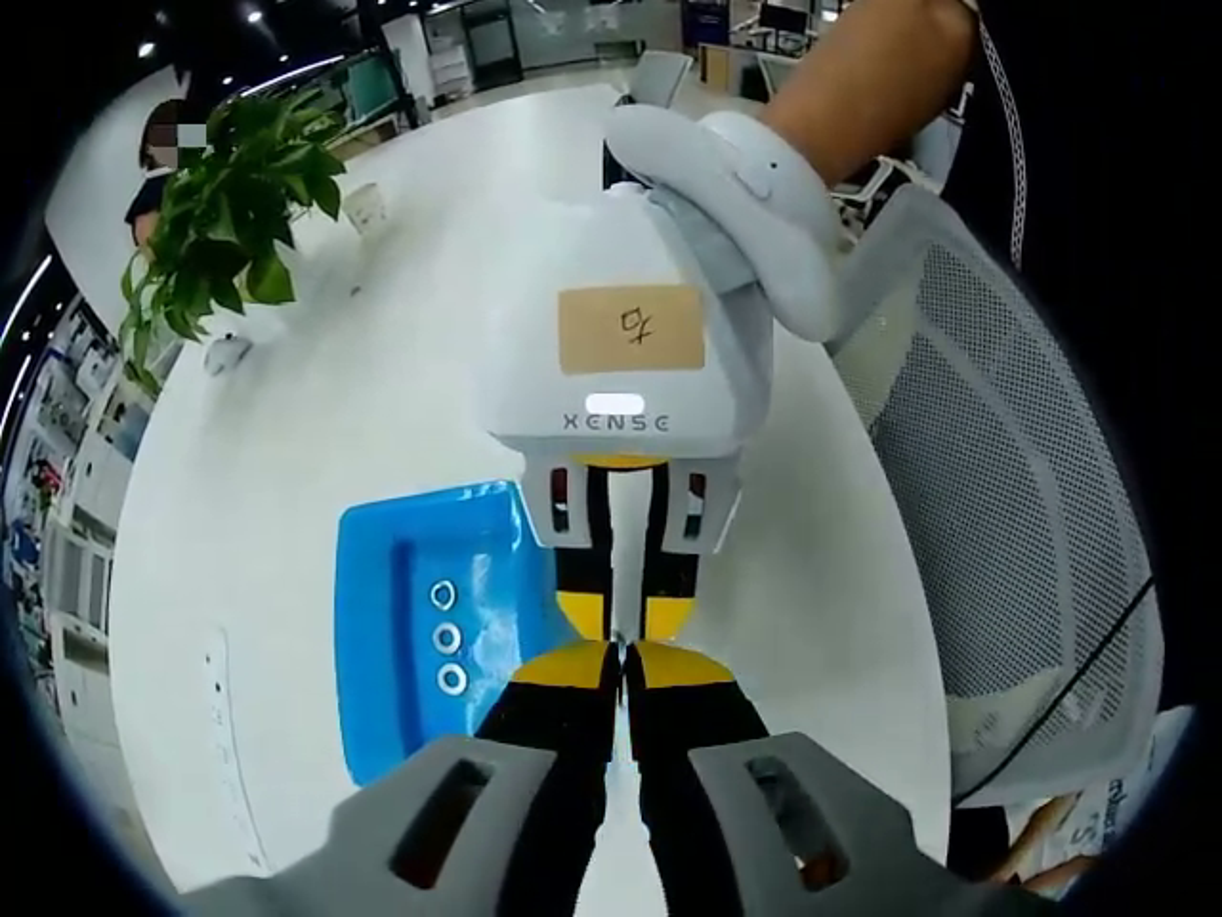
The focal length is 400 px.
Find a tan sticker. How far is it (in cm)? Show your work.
Position in the image: (617, 329)
Opposite edges: (560, 331), (702, 326)
Span in the image = √((702 − 560)² + (331 − 326)²) = 142 px
True span ≈ 2.5 cm
Distance from the camera = focal length × true span ÷ span in the image = 400 × 2.5 ÷ 142 = 7.0 cm
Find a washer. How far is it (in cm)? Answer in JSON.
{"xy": [451, 686], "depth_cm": 19.7}
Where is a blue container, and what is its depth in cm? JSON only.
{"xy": [464, 535], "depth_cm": 23.7}
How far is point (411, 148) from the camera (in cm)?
78.5
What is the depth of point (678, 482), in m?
0.150
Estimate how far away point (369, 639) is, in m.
0.188
